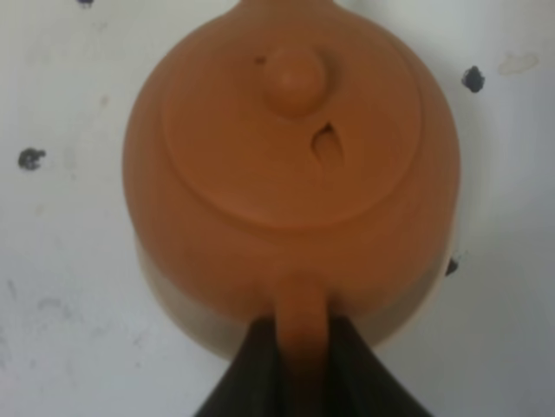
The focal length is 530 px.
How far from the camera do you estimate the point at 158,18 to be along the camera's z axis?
0.211m

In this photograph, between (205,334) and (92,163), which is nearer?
(205,334)

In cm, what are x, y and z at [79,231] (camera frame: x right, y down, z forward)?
(-7.3, 0.8, 19.5)

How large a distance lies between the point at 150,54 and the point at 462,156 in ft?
0.408

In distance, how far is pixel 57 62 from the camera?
211 millimetres

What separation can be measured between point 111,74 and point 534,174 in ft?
0.528

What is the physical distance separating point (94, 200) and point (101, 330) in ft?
0.156

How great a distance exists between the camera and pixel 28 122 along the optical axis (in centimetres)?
20.6

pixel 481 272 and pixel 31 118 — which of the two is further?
pixel 31 118

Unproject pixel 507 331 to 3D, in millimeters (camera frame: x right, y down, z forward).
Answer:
(75, 40, 175)

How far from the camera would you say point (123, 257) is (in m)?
0.191

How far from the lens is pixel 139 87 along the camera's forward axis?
205mm

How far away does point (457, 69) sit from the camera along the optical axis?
19.6 centimetres

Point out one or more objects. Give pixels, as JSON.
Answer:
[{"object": "teapot", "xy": [291, 173]}]

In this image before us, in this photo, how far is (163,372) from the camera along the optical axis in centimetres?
18.2

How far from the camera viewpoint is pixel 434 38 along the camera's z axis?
19.9 cm

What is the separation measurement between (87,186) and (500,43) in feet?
0.531
